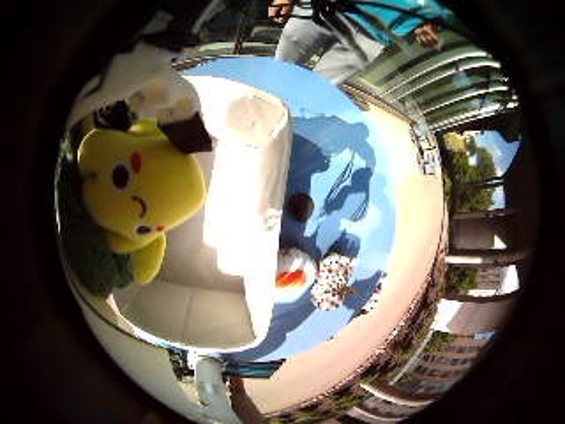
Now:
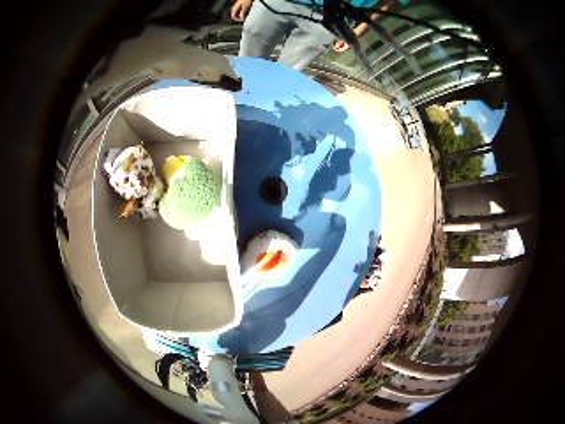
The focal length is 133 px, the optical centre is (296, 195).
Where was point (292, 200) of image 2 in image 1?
[313, 217]
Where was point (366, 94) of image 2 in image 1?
[388, 115]
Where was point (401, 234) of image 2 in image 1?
[404, 260]
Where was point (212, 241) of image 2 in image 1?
[231, 249]
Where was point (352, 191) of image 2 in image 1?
[367, 213]
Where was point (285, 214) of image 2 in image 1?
[307, 232]
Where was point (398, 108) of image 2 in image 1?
[417, 133]
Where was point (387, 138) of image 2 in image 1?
[403, 162]
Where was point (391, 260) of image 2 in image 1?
[390, 285]
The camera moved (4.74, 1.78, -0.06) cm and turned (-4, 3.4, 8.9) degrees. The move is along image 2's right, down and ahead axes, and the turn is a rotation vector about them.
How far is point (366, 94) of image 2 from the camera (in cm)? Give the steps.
In image 1: (388, 115)
Lens distortion: too large to triangulate
Depth by eye ≈ 233.0 cm
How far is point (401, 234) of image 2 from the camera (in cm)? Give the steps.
In image 1: (404, 260)
Lens distortion: too large to triangulate
Depth by eye ≈ 234.7 cm
